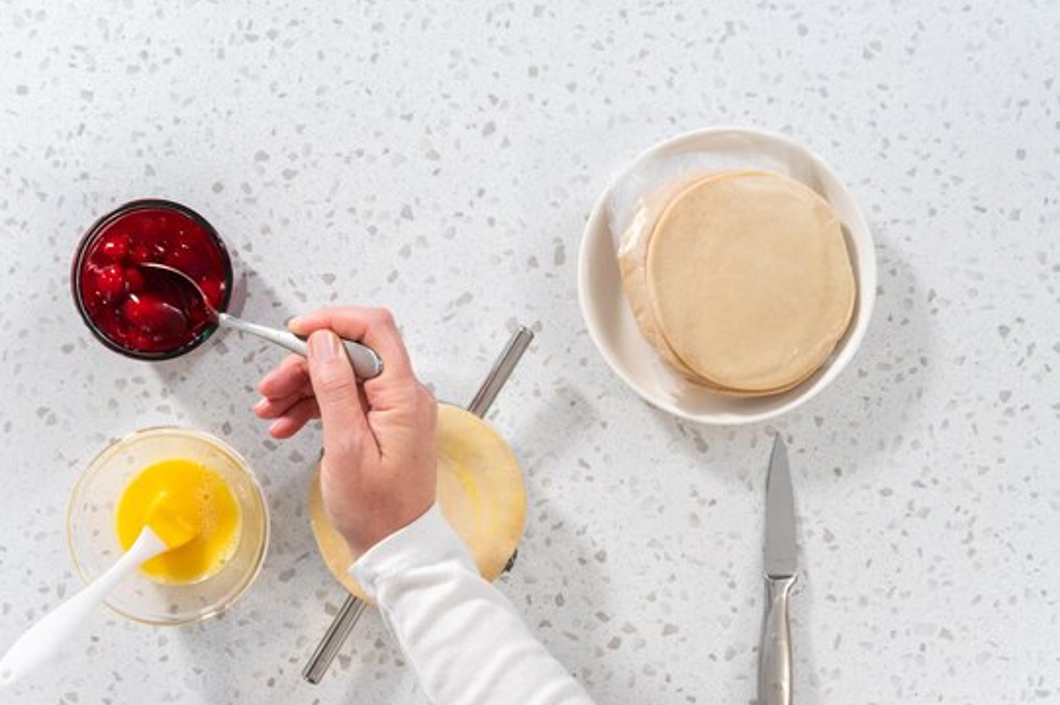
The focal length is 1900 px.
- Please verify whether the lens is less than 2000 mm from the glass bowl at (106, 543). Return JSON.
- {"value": true}
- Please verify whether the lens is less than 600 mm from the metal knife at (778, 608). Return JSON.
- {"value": false}
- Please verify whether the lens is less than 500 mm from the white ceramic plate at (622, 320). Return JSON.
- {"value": false}
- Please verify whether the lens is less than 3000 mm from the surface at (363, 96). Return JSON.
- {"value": true}
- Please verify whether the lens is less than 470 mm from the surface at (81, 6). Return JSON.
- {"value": false}
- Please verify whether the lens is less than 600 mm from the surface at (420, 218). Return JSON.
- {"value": false}
